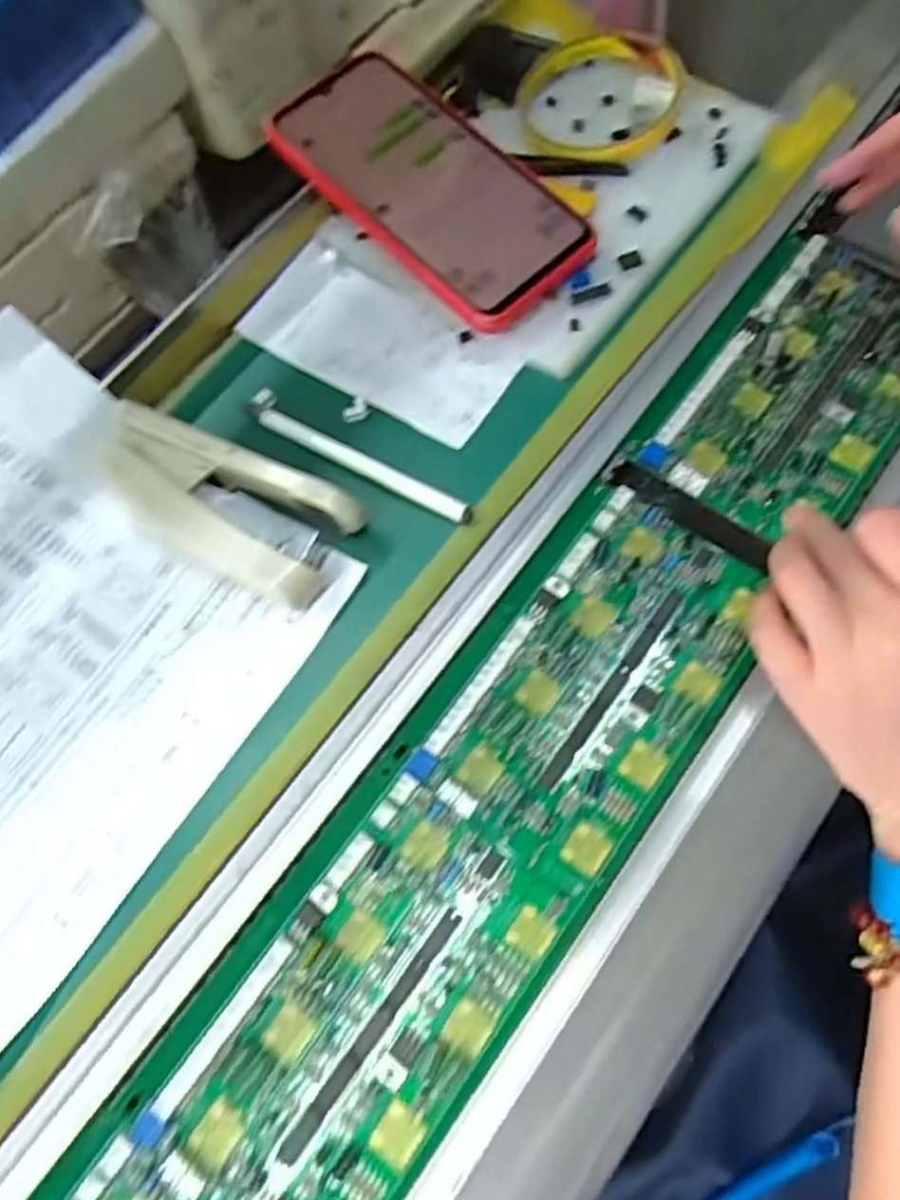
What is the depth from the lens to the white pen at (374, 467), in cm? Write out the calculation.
Opposite edges: (251, 406), (469, 520)
Real size across the view ≈ 11.1 cm
Apparent size = √((469 − 251)² + (520 − 406)²) = 246 px
Focal length ≈ 730 px
Depth = focal length × real size ÷ apparent size = 730 × 11.1 ÷ 246 = 32.9 cm
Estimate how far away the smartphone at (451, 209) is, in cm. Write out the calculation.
Opposite edges: (316, 83), (552, 292)
Real size across the view ≈ 15.2 cm
Apparent size = √((552 − 316)² + (292 − 83)²) = 315 px
Depth = focal length × real size ÷ apparent size = 730 × 15.2 ÷ 315 = 35.2 cm
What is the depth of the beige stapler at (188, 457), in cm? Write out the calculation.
Opposite edges: (115, 418), (365, 525)
Real size across the view ≈ 11.6 cm
Apparent size = √((365 − 115)² + (525 − 418)²) = 272 px
Depth = focal length × real size ÷ apparent size = 730 × 11.6 ÷ 272 = 31.1 cm
